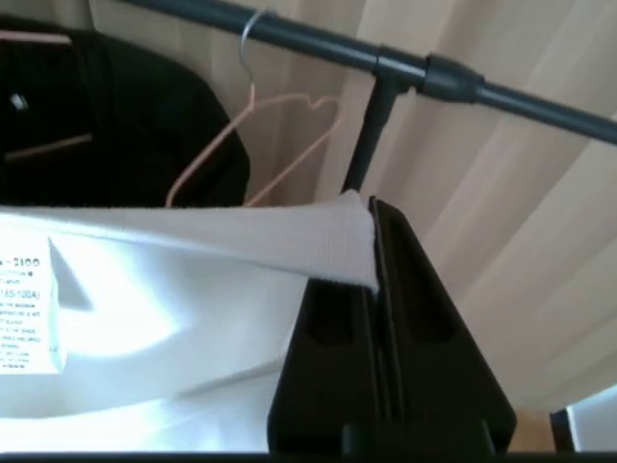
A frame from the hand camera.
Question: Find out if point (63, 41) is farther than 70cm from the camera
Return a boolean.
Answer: false

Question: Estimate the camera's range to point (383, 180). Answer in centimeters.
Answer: Roughly 79.9cm from the viewpoint.

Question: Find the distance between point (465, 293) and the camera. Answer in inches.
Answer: Approximately 39.8in.

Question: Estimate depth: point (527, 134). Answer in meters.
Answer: Maybe 0.645m.

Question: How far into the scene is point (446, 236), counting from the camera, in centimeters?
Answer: Roughly 86.7cm.

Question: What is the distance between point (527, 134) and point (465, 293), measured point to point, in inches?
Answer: About 18.9in.

